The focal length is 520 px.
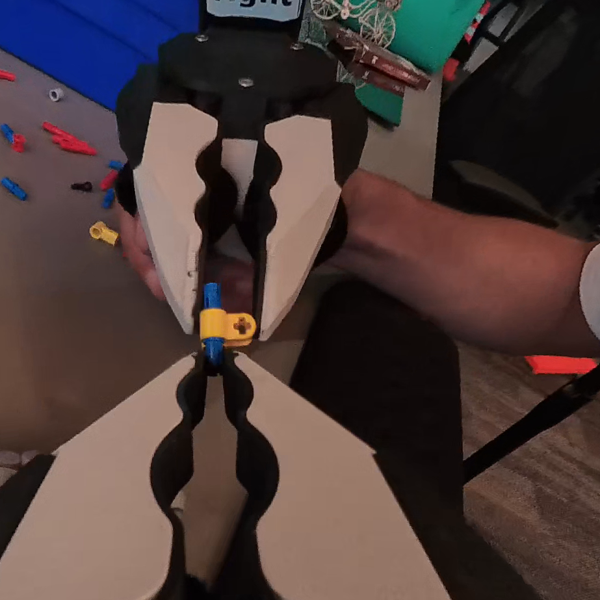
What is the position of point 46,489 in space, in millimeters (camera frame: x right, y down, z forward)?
(-42, 31, 77)

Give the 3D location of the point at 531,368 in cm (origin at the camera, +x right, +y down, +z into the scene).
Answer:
(87.4, 29.6, 217.2)

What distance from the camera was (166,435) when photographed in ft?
0.307

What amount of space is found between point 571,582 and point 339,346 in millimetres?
1421

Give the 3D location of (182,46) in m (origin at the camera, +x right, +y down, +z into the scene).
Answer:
(-0.051, -0.100, 0.235)

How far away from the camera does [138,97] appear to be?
20.8 centimetres

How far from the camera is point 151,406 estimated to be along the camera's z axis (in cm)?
10.2

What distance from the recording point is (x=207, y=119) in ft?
0.668

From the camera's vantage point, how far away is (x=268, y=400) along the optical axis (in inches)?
4.31

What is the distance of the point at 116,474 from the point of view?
0.083 meters

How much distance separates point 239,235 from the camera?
9.28 inches

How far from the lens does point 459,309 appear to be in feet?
1.284

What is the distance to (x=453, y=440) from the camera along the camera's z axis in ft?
0.954
